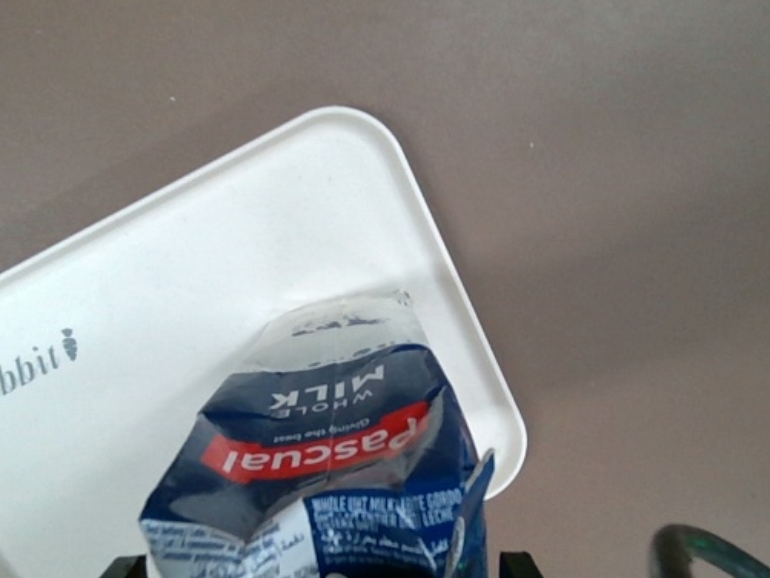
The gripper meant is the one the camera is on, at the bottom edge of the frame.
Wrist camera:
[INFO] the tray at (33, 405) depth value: 0.305 m
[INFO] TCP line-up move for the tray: 0.158 m left / 0.013 m up
